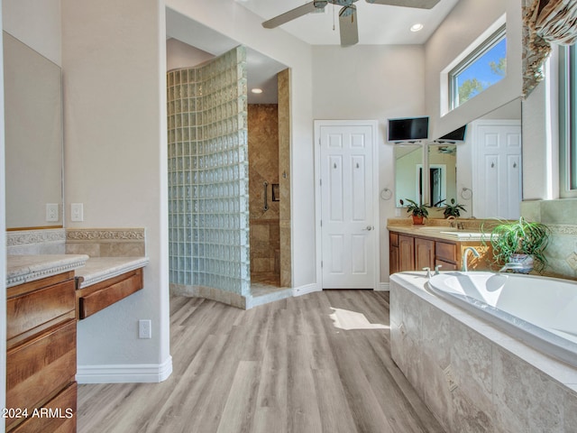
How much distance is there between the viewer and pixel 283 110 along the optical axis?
12.9 ft

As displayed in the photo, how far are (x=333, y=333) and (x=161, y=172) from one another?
1.92m

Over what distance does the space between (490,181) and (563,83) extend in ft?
3.02

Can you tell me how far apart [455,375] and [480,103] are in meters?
2.80

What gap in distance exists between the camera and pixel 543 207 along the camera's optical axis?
86.3 inches

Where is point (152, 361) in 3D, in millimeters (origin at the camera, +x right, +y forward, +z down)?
(-878, 1937, 936)

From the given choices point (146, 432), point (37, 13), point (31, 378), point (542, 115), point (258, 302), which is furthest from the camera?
point (258, 302)

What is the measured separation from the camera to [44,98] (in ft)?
5.90

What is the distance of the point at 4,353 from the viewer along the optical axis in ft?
2.58

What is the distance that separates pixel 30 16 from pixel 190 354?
238 cm

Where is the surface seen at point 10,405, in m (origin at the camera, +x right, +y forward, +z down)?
(-0.78, 0.84, 0.53)

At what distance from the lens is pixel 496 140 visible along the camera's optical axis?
2734mm

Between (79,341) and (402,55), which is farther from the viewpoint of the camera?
(402,55)

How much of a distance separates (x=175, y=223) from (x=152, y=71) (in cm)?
216

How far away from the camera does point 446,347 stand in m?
1.39

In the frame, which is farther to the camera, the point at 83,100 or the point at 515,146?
the point at 515,146

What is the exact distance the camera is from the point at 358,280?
412 centimetres

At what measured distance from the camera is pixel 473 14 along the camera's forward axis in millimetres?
3074

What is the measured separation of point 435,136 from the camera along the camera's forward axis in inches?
154

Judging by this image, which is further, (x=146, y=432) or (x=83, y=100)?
(x=83, y=100)

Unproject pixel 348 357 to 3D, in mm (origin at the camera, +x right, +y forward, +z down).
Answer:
(438, 2186, 1030)

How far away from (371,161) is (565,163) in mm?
2199

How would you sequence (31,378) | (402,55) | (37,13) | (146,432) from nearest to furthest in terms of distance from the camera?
(31,378) < (146,432) < (37,13) < (402,55)
